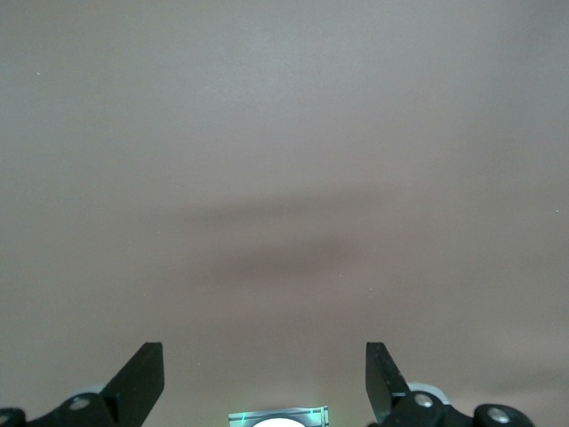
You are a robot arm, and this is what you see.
### Using depth, how far is pixel [492, 290] from pixel [348, 166]?
35.1 cm

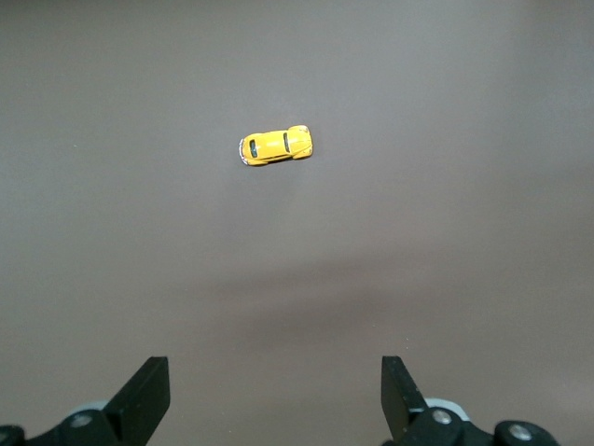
### Using depth, how far is pixel [159, 267] from pixel [431, 311]?
44.9 cm

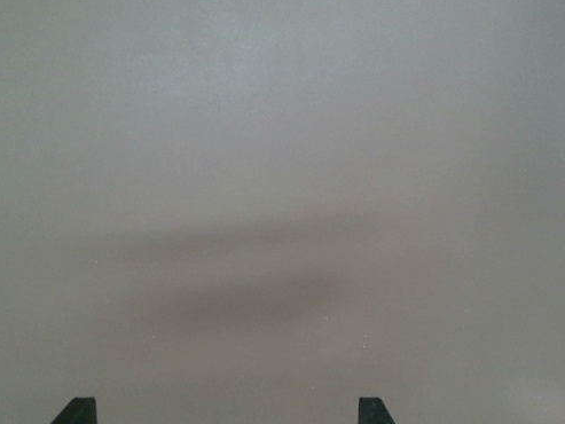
### Using depth, how far is pixel [543, 50] from pixel [72, 280]?
64.8 cm

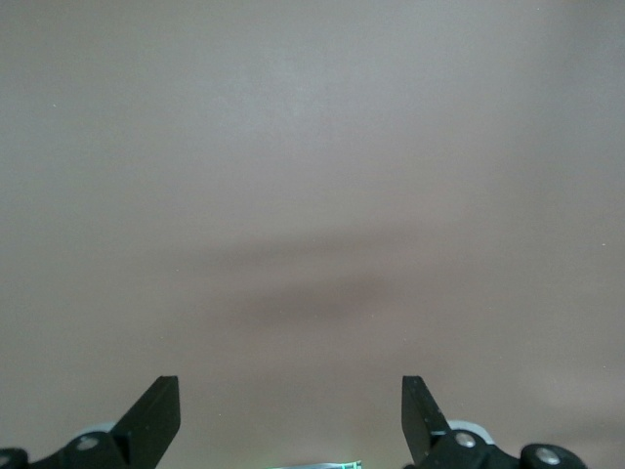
### Using depth, how far is pixel [400, 316] from pixel [538, 69]?
41.2 cm

